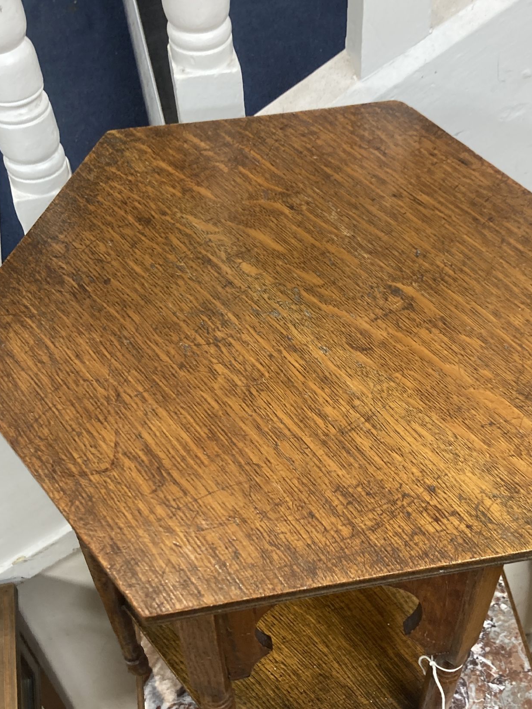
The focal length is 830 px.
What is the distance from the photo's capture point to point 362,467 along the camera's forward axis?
52 cm

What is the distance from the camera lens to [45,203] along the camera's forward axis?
2.74 ft

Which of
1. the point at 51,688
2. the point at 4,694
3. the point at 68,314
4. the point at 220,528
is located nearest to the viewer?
the point at 220,528

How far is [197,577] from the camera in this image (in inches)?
19.1

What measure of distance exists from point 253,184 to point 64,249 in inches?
6.4

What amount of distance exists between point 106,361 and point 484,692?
0.77 metres

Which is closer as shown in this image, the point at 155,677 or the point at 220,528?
the point at 220,528

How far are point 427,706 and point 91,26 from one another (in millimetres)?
1017

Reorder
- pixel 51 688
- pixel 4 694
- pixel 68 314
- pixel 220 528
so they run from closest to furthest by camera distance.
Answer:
pixel 220 528, pixel 68 314, pixel 4 694, pixel 51 688

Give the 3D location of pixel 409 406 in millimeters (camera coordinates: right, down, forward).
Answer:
(95, 34, 547)

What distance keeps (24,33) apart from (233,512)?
466 millimetres

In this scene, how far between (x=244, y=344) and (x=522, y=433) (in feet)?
0.66

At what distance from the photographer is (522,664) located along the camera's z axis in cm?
110

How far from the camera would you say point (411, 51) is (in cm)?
78

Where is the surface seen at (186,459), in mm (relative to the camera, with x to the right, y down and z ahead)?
(-50, 67, 529)

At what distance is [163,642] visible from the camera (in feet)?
2.75

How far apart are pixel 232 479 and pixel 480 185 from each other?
334 millimetres

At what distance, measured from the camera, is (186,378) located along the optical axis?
0.57m

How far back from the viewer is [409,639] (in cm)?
87

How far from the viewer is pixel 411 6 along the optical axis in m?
0.75

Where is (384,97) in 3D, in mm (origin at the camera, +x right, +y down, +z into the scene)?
(114, -246, 802)

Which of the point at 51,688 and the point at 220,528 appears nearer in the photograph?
the point at 220,528
